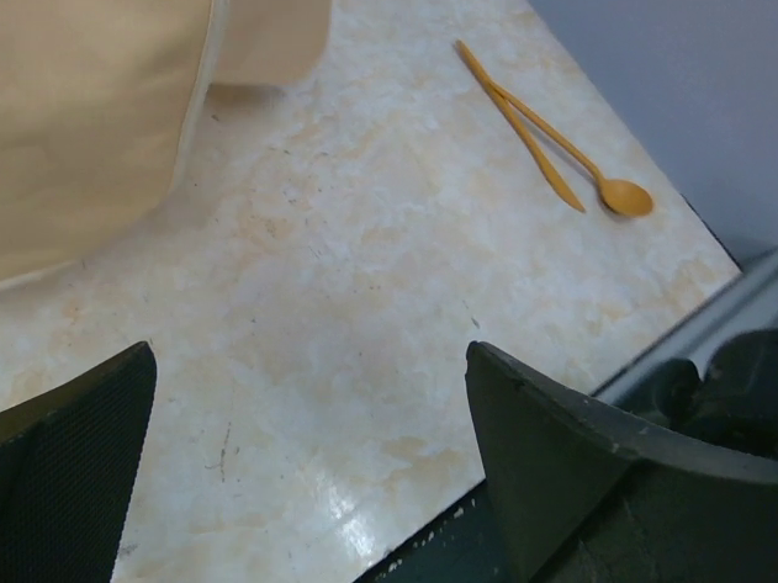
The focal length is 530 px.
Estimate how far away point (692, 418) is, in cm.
26.3
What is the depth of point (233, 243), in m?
0.349
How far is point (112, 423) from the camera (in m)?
0.116
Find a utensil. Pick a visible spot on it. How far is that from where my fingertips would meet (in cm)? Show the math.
Where the fingertips would meet: pixel (310, 356), depth ≈ 14.9 cm
Utensil: pixel (565, 194), depth ≈ 45.0 cm
Forward = object depth − fingertip depth = 45.0 − 14.9 = 30.1 cm
Right of the fingertips ≈ 21.6 cm
Down from the fingertips ≈ -9.8 cm
Distance = √(forward² + right² + down²) = √(30.1² + 21.6² + (-9.8)²) = 38.3 cm
